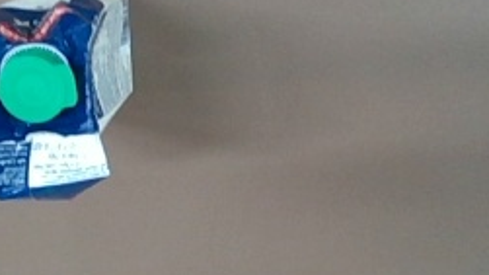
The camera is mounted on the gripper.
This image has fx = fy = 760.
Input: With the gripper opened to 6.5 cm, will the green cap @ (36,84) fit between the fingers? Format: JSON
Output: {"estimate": true}
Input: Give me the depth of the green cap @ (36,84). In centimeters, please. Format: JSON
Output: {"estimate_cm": 32.2}
